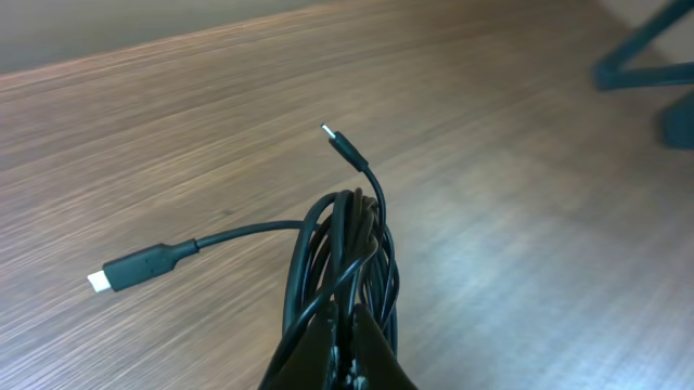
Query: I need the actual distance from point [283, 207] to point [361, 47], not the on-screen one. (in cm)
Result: 24.0cm
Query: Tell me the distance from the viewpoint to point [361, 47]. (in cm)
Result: 43.1cm
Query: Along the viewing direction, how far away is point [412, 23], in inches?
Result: 18.9in
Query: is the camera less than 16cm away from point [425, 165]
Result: No
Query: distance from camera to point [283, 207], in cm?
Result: 30.7cm
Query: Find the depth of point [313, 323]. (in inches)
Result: 3.1in
